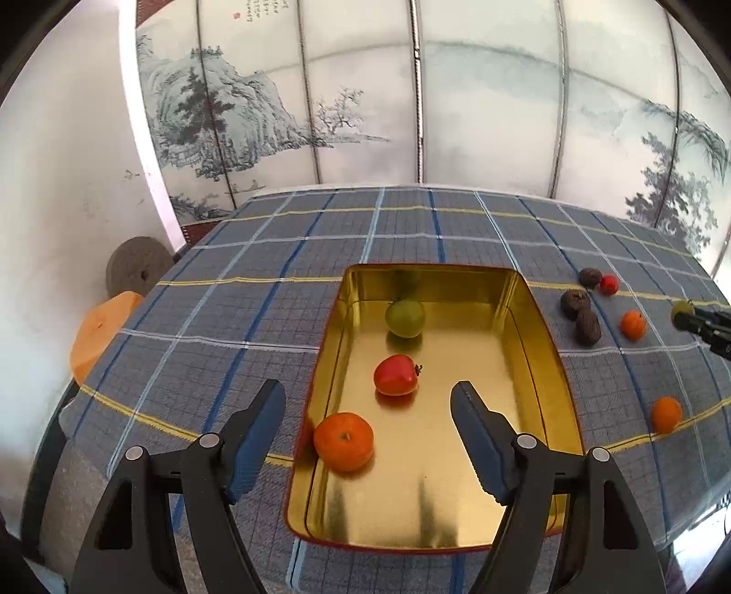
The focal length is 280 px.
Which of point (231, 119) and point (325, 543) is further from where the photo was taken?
point (231, 119)

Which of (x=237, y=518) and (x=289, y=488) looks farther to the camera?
(x=237, y=518)

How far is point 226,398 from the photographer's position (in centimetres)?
22.2

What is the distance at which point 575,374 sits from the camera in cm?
20.8

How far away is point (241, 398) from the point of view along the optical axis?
222 millimetres

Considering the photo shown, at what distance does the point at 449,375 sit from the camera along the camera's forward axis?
0.228 meters

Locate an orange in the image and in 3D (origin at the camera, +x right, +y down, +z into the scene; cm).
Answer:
(344, 441), at (-1.4, 8.2, 16.1)

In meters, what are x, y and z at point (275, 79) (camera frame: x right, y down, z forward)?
(-0.378, -0.953, 0.825)

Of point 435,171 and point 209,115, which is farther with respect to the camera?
point 209,115

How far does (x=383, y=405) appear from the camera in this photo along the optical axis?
214 mm

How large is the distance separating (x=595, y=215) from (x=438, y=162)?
0.537m

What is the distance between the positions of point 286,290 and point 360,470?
227 millimetres

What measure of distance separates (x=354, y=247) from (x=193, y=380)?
27.2cm

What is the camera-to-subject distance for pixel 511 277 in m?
0.251

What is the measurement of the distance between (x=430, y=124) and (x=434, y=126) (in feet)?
0.049

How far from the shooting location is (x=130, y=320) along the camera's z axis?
1.027 ft

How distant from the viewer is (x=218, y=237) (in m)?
0.473

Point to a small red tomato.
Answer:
(609,283)

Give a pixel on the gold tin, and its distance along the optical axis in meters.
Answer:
(544,347), 0.193 meters

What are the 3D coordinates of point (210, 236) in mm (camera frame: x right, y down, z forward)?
(-307, -143, 479)

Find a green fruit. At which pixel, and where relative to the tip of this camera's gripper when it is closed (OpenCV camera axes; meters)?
(405, 318), offset (0.034, -0.027, 0.115)
